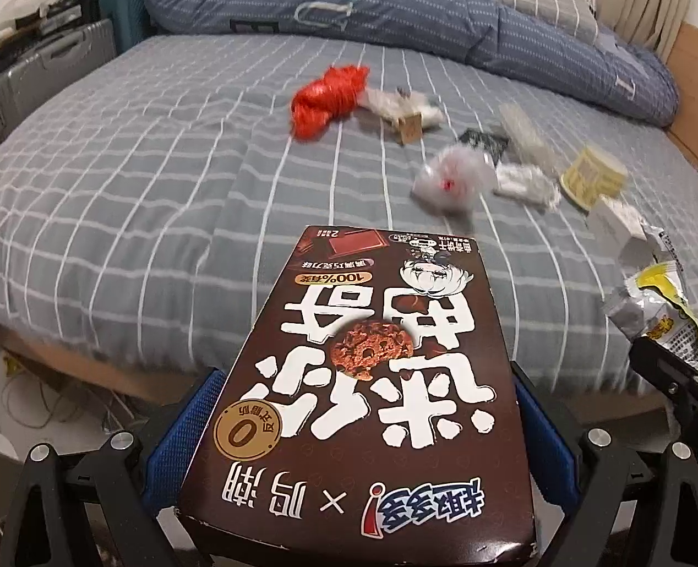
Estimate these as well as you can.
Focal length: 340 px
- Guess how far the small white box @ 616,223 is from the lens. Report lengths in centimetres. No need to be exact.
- 26 cm
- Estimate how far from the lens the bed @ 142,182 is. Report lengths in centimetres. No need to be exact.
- 27 cm
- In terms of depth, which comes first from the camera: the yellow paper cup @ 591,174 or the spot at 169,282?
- the spot at 169,282
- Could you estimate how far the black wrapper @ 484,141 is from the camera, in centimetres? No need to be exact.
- 38 cm
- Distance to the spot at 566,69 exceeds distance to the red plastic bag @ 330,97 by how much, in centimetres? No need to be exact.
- 35 cm
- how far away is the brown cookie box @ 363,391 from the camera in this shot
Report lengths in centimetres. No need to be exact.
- 9 cm
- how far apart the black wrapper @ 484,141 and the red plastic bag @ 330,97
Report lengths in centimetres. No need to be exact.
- 20 cm
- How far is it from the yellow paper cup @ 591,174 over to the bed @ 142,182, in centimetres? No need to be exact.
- 48 cm
